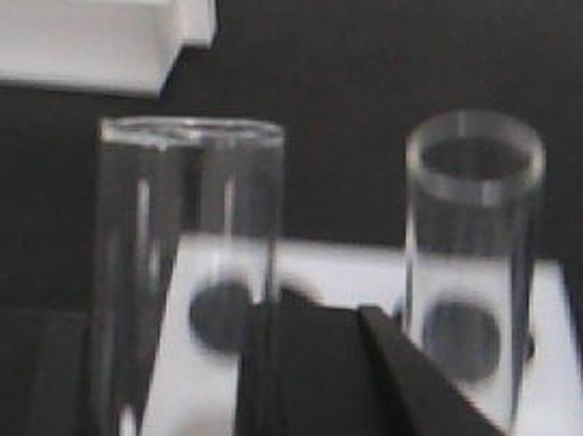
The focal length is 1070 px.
[request] What's the distance to the spot at 221,145 from the camera position, in meters?
[reply] Around 0.114 m
[request] How long would a straight line from the spot at 359,100 to the spot at 221,145 be, in meters?
[reply] Around 0.320 m
[request] What's the depth to the spot at 486,22, in meters?
[reply] Around 0.485 m
[request] From the camera, how far is the spot at 581,117, in meters?
[reply] Around 0.421 m
[request] how far away is the spot at 556,83 from the camera in this shot
(Unit: meters)
[reply] Around 0.442 m
[request] Looking at this photo, what's the depth of the spot at 359,100, in meters?
[reply] Around 0.430 m
[request] Report the depth value at the spot at 571,29. (Unit: meters)
[reply] Around 0.480 m
[request] Could you tell me how far apart the spot at 292,93 and the spot at 556,83 really are, in meters?
[reply] Around 0.105 m
